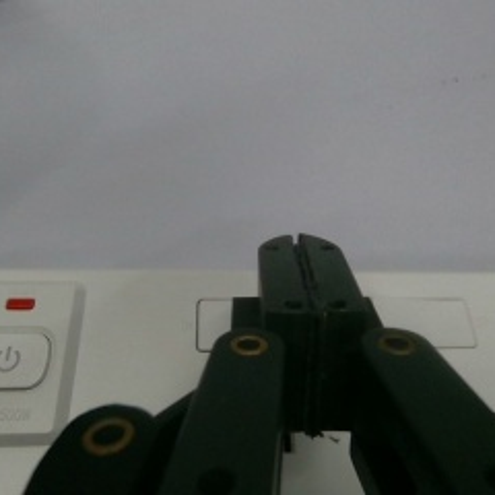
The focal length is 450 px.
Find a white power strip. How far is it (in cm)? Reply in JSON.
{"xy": [64, 343], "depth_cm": 10.7}
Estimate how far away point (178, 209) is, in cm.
15.9
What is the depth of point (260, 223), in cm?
15.9
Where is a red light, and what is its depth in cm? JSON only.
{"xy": [17, 304], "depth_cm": 11.0}
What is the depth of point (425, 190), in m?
0.173
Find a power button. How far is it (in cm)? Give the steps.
Location: (7, 359)
Endpoints: (9, 328), (9, 388)
Span in pixels = 388 - 328 = 60 px
Real span ≈ 1.4 cm
Depth = focal length * real span / span in pixels = 450 * 1.4 / 60 = 10.5 cm
